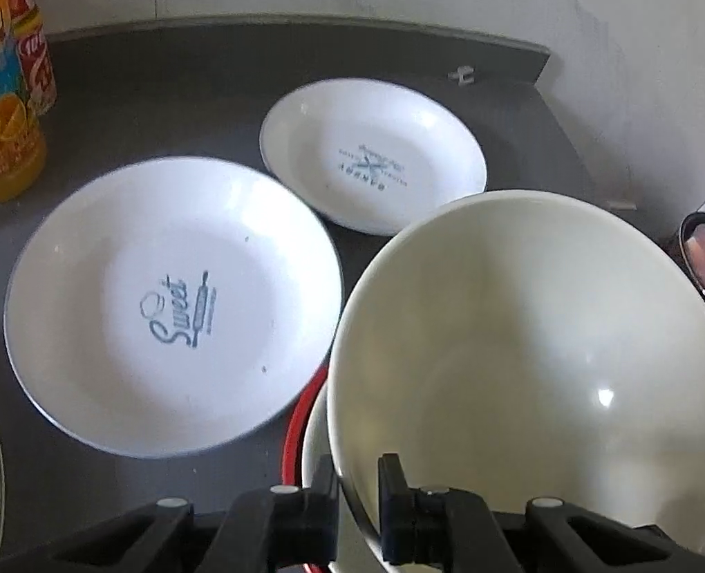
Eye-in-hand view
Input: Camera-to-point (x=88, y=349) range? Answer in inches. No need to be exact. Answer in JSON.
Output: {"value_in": 11}
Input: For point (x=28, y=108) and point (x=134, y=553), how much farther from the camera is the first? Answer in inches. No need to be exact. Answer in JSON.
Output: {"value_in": 9}
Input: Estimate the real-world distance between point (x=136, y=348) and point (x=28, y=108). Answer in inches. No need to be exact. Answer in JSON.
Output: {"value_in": 8}
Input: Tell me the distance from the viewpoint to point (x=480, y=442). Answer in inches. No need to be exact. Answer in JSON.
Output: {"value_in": 8}
